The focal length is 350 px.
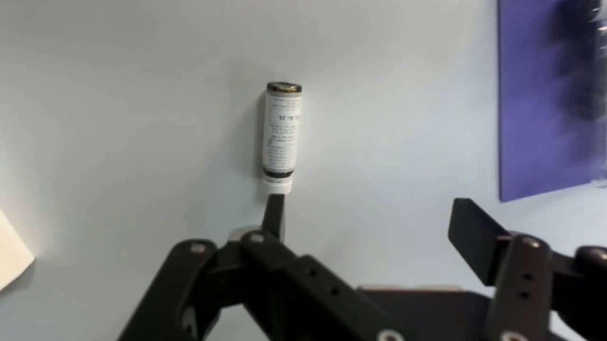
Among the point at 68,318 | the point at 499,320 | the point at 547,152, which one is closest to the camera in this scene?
the point at 499,320

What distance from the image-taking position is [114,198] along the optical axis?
0.266 m

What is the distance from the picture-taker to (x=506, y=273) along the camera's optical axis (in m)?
0.094

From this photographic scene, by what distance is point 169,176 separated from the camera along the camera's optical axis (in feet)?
0.860

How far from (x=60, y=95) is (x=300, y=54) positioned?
0.165 m

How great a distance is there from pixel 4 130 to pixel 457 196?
1.113 feet

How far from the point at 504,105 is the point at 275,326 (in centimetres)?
23.9

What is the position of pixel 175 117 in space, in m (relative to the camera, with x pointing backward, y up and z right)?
(-0.247, 0.039, -0.092)

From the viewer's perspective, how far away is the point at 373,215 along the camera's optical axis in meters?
0.285

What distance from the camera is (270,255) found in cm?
10.9

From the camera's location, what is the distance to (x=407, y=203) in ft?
0.929

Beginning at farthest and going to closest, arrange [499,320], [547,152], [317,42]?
[547,152] > [317,42] > [499,320]

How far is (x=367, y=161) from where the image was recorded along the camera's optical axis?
26.7cm

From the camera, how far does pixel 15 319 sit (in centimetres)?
29.6

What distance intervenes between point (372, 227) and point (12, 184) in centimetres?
27.6

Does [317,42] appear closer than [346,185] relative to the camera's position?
Yes

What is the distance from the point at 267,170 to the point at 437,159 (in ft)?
0.431

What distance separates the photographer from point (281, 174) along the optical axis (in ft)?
0.838

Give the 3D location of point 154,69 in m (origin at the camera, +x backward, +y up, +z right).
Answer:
(-0.234, 0.069, -0.101)

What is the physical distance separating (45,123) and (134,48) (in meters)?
0.084

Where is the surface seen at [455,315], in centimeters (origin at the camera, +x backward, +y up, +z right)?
(-8.7, -3.6, 3.7)

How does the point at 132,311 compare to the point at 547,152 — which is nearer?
the point at 547,152
